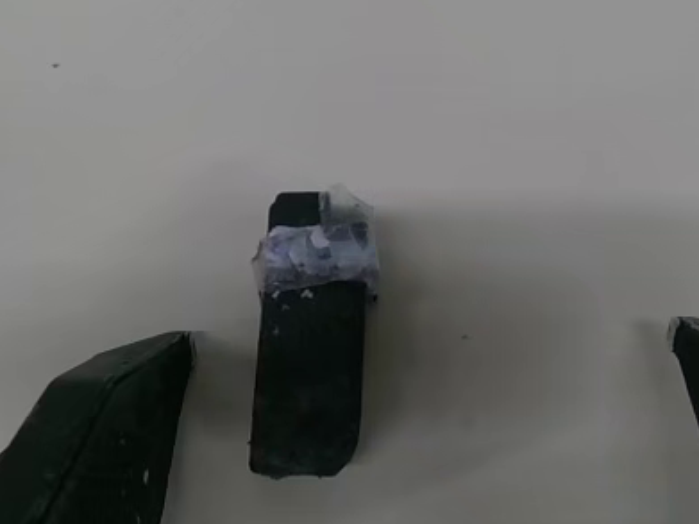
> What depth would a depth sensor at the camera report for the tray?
not in view
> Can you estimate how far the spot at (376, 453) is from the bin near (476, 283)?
not visible
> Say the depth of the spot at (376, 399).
about 0.10 meters
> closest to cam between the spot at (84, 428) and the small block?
the spot at (84, 428)
